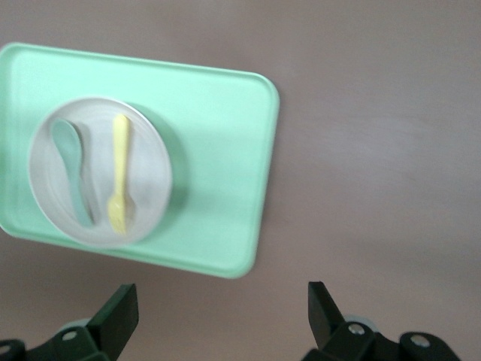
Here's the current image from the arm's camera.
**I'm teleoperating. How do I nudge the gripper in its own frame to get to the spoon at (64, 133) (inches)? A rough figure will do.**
The fingertips will meet the spoon at (64, 133) after a gripper-frame move of 9 in left, 4 in up and 9 in forward.

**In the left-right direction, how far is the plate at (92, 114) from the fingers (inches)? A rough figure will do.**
7 in left to line up with the plate at (92, 114).

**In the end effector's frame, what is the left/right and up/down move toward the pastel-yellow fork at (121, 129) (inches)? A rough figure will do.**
The sideways and vertical offset from the gripper's axis to the pastel-yellow fork at (121, 129) is 6 in left and 4 in up.

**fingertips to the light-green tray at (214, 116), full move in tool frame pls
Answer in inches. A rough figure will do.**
Using the gripper's own axes, the move from the fingertips to the light-green tray at (214, 116) is 1 in left, 5 in up and 9 in forward.

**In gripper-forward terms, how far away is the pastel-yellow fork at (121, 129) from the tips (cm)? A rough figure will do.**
23 cm in the pointing direction.

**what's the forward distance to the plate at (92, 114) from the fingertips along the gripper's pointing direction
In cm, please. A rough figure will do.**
24 cm along the approach axis.

